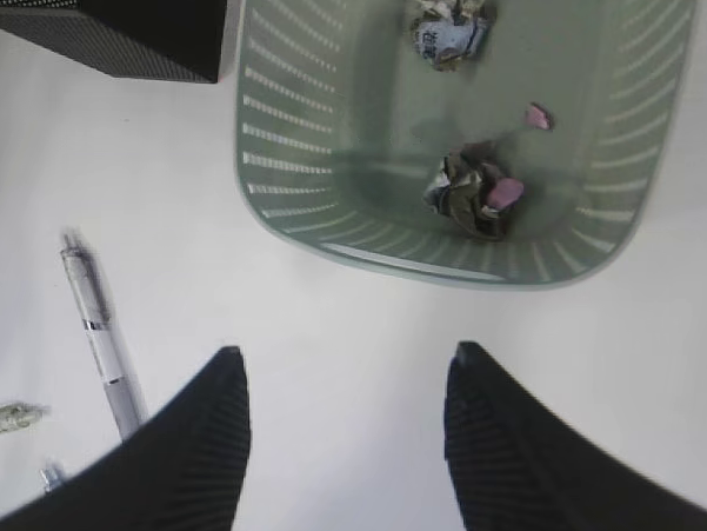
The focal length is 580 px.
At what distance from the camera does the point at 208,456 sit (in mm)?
90

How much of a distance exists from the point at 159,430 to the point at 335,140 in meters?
0.232

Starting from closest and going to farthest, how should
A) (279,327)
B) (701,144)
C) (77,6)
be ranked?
(77,6)
(701,144)
(279,327)

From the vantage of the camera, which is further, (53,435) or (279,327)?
(53,435)

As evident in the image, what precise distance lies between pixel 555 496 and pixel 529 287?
133 millimetres

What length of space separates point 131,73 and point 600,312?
281 mm

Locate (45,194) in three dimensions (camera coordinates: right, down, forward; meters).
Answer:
(-0.193, -0.044, 0.360)

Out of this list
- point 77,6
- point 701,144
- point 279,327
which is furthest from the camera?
point 279,327

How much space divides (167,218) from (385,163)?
0.134m

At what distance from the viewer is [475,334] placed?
29.1 cm

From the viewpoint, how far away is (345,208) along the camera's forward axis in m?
0.291

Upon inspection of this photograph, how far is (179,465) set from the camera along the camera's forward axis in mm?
77

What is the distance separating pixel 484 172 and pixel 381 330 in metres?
0.096

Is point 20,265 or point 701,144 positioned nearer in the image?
point 701,144

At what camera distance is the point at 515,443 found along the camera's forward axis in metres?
0.082

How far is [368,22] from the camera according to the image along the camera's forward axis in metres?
0.296

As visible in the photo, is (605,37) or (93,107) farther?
(93,107)

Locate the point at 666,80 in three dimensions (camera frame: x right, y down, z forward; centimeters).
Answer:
(10.7, -6.3, 19.7)

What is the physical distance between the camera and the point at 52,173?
35.8cm

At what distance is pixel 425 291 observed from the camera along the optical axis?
297 millimetres

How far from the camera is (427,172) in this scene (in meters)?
0.292

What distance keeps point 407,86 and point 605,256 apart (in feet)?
0.478

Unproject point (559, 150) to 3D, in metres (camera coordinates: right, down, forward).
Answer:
(0.098, -0.055, 0.274)
